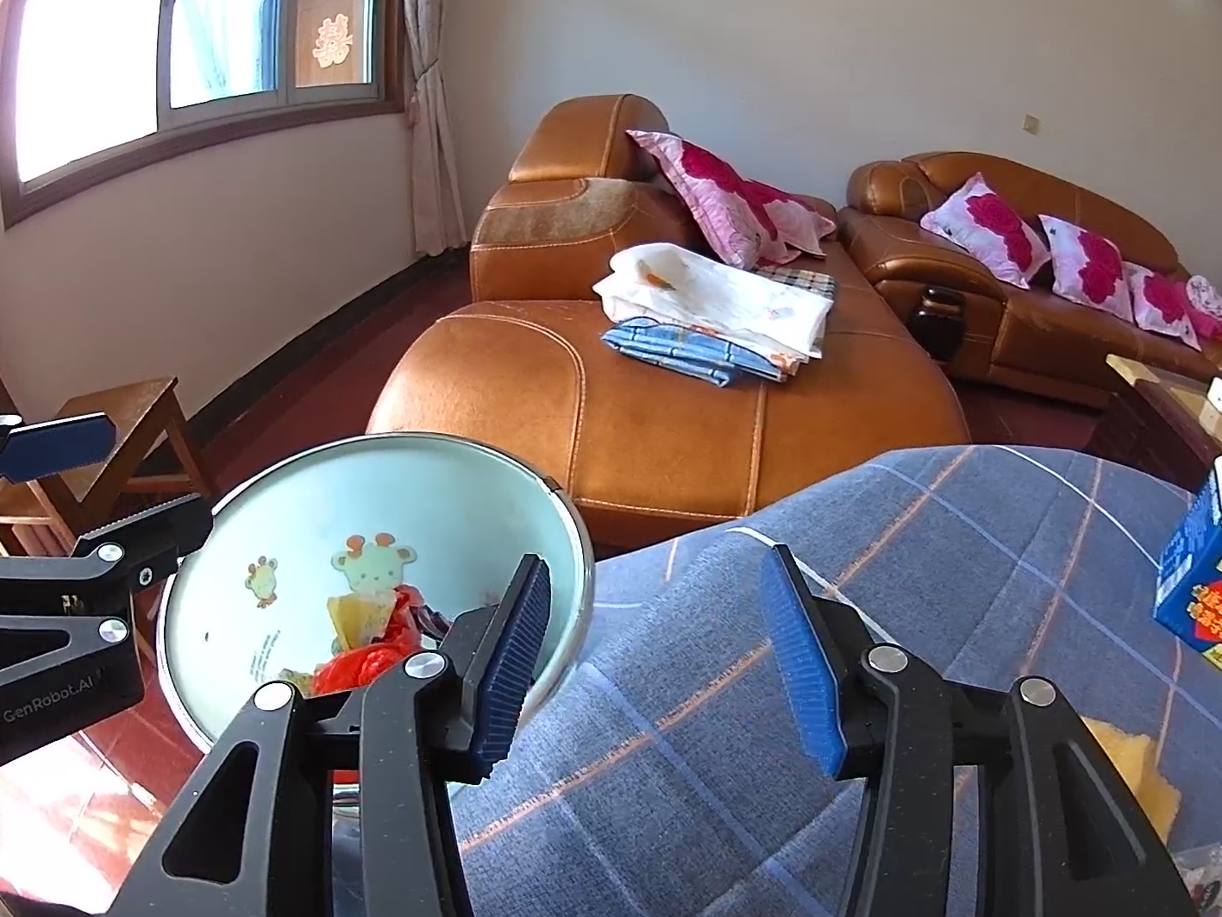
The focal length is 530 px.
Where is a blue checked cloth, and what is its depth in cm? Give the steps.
Location: (711, 359)
Endpoints: (614, 327), (778, 381)
Span in the image = √((778 − 614)² + (381 − 327)²) = 173 px
Actual span ≈ 27.5 cm
Depth = focal length × actual span ÷ span in the image = 530 × 27.5 ÷ 173 = 84.2 cm
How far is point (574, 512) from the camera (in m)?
0.25
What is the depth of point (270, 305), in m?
1.44
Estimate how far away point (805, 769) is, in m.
0.14
